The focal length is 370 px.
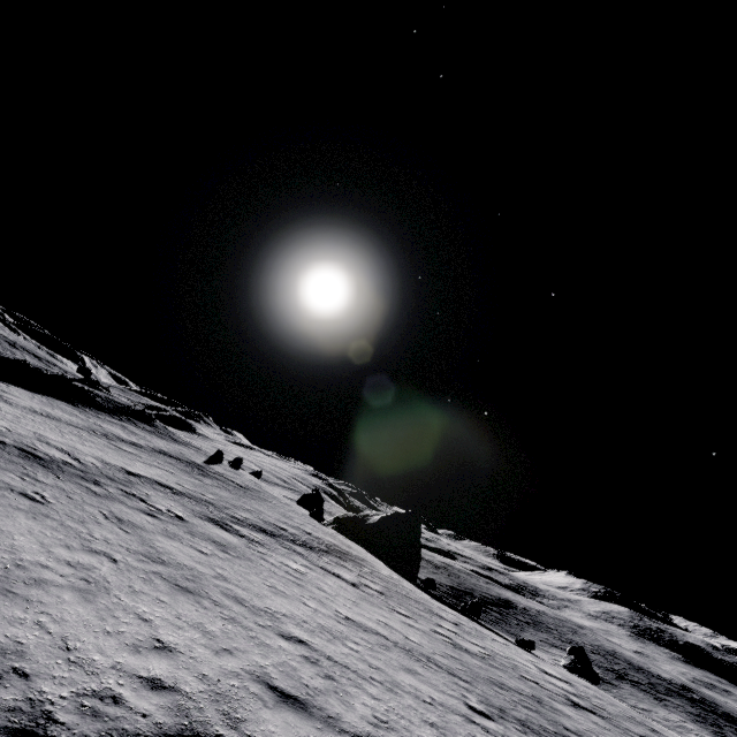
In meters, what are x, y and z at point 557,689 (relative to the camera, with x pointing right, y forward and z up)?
(8.35, 16.23, -14.13)

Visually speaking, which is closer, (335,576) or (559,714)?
(559,714)

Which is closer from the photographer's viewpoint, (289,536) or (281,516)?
(289,536)

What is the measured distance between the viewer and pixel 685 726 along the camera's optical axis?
43.7 m

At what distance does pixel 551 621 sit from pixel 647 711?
2667 centimetres

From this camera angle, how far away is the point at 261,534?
66.5 feet

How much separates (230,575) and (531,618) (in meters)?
74.3

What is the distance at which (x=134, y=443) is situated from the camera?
3189cm

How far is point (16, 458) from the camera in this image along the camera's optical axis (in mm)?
13969

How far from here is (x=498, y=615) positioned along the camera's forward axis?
6097cm

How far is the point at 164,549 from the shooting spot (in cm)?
1177

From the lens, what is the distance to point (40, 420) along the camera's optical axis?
77.5 feet

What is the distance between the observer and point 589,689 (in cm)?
1892

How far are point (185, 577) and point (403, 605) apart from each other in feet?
41.1

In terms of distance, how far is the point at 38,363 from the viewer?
178 feet

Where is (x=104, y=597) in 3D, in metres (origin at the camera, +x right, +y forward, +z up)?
(-5.54, 7.72, -4.79)

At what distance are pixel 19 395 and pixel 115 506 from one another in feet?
81.7

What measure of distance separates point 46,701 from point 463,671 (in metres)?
13.1

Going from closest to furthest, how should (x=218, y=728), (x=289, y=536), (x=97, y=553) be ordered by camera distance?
(x=218, y=728), (x=97, y=553), (x=289, y=536)

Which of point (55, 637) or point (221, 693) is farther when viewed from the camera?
point (221, 693)

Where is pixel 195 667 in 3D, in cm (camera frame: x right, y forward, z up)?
(-322, 684, -555)

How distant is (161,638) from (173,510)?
10910 millimetres

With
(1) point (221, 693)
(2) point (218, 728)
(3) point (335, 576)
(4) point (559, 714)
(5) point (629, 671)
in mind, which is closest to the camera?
(2) point (218, 728)
